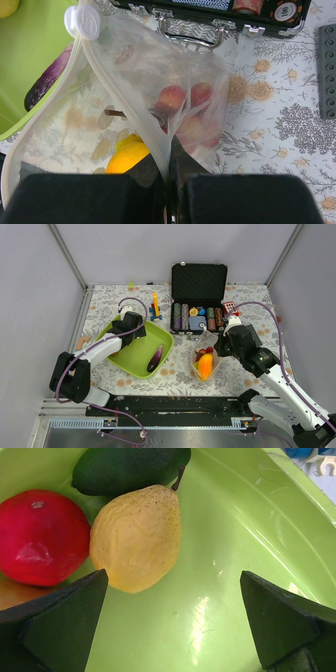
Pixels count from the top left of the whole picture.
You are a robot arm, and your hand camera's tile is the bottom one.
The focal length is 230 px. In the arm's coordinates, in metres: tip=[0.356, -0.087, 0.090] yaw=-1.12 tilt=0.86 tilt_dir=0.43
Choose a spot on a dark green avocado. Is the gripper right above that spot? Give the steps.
Dark green avocado: pixel (131, 456)
Spot straight below the gripper: (172, 571)
Error right in the picture ≈ -0.031 m
Error up in the picture ≈ 0.086 m
Picture right, in the arm's axes = (cos(yaw), sin(yaw)) = (cos(-1.12), sin(-1.12)) = (0.436, -0.900)
Picture up, in the arm's axes = (-sin(yaw), cos(yaw)) = (0.900, 0.436)
Move = error right · picture right + error up · picture up = -0.031 · (0.436, -0.900) + 0.086 · (0.900, 0.436) = (0.064, 0.065) m
Target = tip + move = (0.356, -0.087) + (0.064, 0.065) = (0.420, -0.022) m
Distance to move = √(0.064² + 0.065²) = 0.091 m
Lined up (within 0.02 m)? 0.091 ≥ 0.02, so no
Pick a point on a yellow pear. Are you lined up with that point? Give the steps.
Yellow pear: pixel (137, 537)
Spot straight below the gripper: (172, 571)
Error right in the picture ≈ -0.024 m
Error up in the picture ≈ 0.025 m
Picture right, in the arm's axes = (cos(yaw), sin(yaw)) = (cos(-1.12), sin(-1.12)) = (0.436, -0.900)
Picture up, in the arm's axes = (-sin(yaw), cos(yaw)) = (0.900, 0.436)
Move = error right · picture right + error up · picture up = -0.024 · (0.436, -0.900) + 0.025 · (0.900, 0.436) = (0.012, 0.033) m
Target = tip + move = (0.356, -0.087) + (0.012, 0.033) = (0.368, -0.054) m
Distance to move = √(0.012² + 0.033²) = 0.035 m
Lined up (within 0.02 m)? 0.035 ≥ 0.02, so no
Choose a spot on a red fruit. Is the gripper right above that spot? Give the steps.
Red fruit: pixel (35, 537)
Spot straight below the gripper: (172, 571)
Error right in the picture ≈ -0.091 m
Error up in the picture ≈ 0.025 m
Picture right, in the arm's axes = (cos(yaw), sin(yaw)) = (cos(-1.12), sin(-1.12)) = (0.436, -0.900)
Picture up, in the arm's axes = (-sin(yaw), cos(yaw)) = (0.900, 0.436)
Move = error right · picture right + error up · picture up = -0.091 · (0.436, -0.900) + 0.025 · (0.900, 0.436) = (-0.017, 0.093) m
Target = tip + move = (0.356, -0.087) + (-0.017, 0.093) = (0.339, 0.006) m
Distance to move = √((-0.017)² + 0.093²) = 0.095 m
Lined up (within 0.02 m)? 0.095 ≥ 0.02, so no
